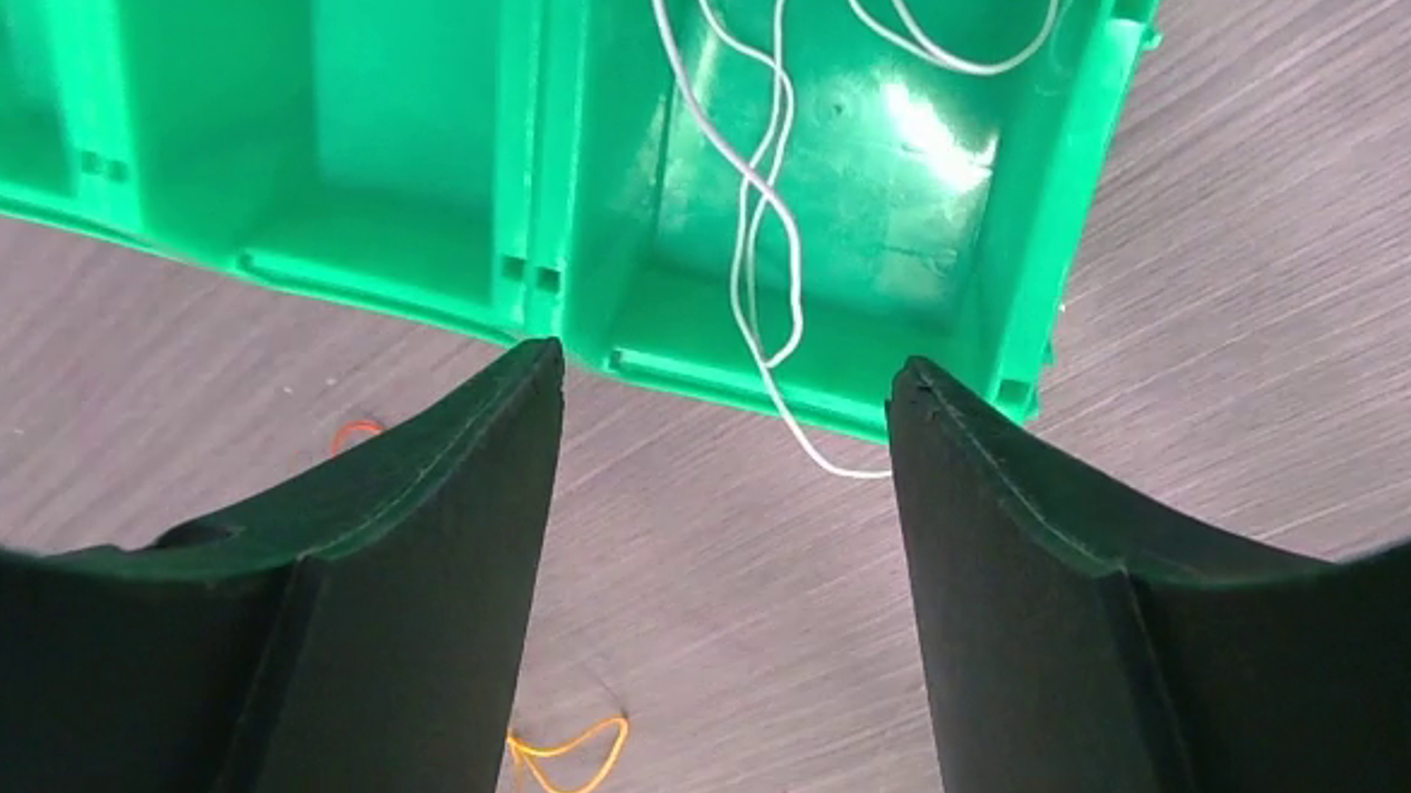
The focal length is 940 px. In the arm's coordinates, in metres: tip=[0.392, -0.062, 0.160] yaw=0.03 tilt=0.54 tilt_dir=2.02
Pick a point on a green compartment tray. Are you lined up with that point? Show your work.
Green compartment tray: at (311, 34)
Going straight down, the gripper lands at: (847, 141)
Gap right in the picture ~ -0.171 m
Gap up in the picture ~ 0.026 m
Picture right, in the arm's axes = (cos(yaw), sin(yaw)) = (cos(0.03), sin(0.03)) = (1.000, 0.030)
Picture up, in the arm's axes = (-sin(yaw), cos(yaw)) = (-0.030, 1.000)
Move = gap right * picture right + gap up * picture up = -0.171 * (1.000, 0.030) + 0.026 * (-0.030, 1.000) = (-0.172, 0.021) m
New position = tip + move = (0.392, -0.062) + (-0.172, 0.021) = (0.220, -0.041) m
Length of the move = sqrt((-0.172)**2 + 0.021**2) = 0.173 m
Lined up (within 0.02 m)? 0.173 >= 0.02, so no
